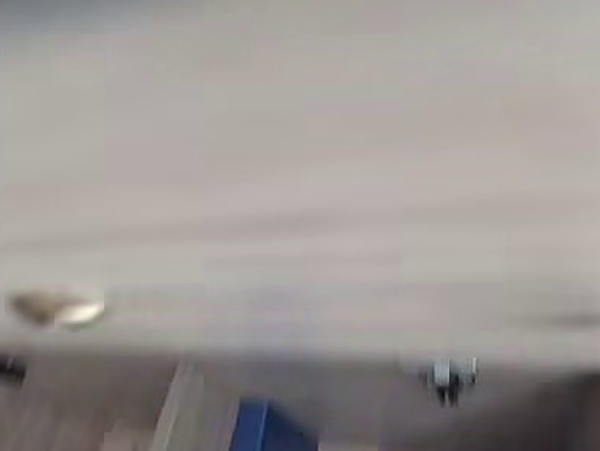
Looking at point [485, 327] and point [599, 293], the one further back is point [485, 327].
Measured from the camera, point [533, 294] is 21 cm away.
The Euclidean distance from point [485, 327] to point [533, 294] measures 4 cm.
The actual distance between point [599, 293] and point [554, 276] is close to 3 cm.
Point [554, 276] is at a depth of 19 cm.
